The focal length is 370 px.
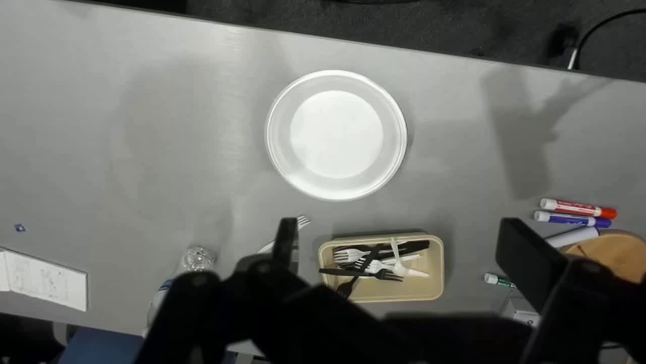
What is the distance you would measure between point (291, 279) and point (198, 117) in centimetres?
56.2

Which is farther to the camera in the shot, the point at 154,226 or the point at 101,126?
the point at 154,226

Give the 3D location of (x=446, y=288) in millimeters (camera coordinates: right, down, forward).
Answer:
(247, 214, 753)

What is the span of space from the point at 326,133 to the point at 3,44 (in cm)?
53.2

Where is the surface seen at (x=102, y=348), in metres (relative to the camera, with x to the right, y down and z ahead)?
(-0.603, 0.450, 1.007)

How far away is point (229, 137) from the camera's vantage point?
631mm

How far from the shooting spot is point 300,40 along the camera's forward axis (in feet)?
1.79

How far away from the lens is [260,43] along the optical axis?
0.55 meters

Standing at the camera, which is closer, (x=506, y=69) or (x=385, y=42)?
(x=506, y=69)

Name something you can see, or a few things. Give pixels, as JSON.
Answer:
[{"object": "fork", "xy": [303, 222]}]

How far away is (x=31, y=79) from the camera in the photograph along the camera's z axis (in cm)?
61.5

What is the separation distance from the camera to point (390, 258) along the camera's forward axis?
2.301 ft

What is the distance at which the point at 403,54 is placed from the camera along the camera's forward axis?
54.5cm

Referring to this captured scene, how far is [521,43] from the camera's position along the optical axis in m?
1.28

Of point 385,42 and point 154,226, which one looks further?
point 385,42

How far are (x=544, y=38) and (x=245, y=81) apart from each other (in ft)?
3.82

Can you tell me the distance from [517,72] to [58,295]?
42.25 inches

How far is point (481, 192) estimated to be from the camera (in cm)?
64.1
